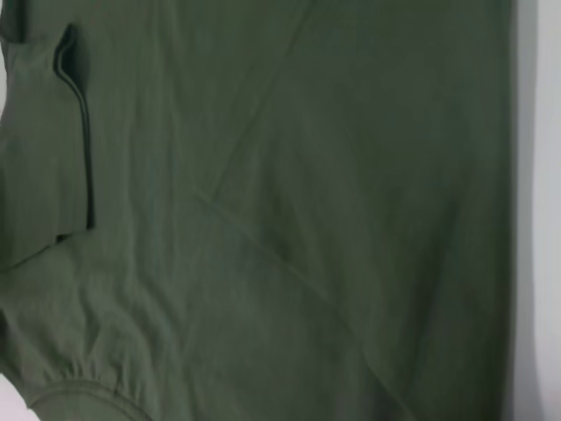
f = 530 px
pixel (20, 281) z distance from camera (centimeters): 43.8
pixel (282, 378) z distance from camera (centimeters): 25.2
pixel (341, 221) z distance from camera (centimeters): 23.7
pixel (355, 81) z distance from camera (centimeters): 24.1
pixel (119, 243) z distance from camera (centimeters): 35.2
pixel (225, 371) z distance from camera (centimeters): 27.6
